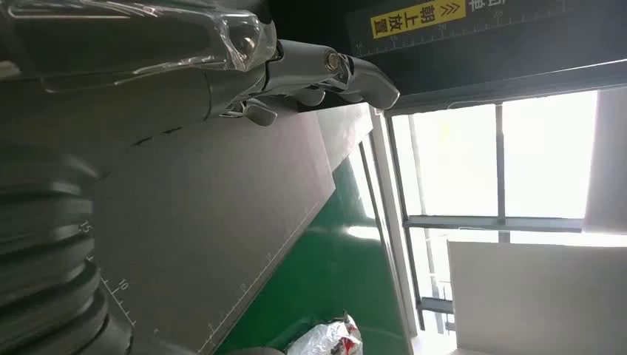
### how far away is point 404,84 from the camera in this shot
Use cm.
32.6 cm

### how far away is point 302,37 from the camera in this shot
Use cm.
35.6 cm

